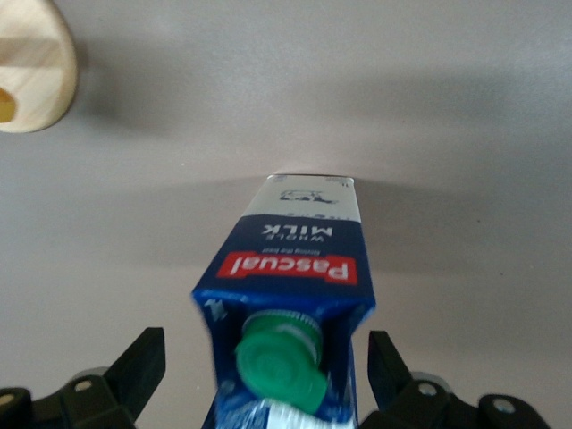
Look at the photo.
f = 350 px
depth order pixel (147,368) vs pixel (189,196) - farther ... pixel (189,196)
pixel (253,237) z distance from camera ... 17.7 cm
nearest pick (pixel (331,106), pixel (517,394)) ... pixel (331,106)
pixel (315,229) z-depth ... 18.9 cm
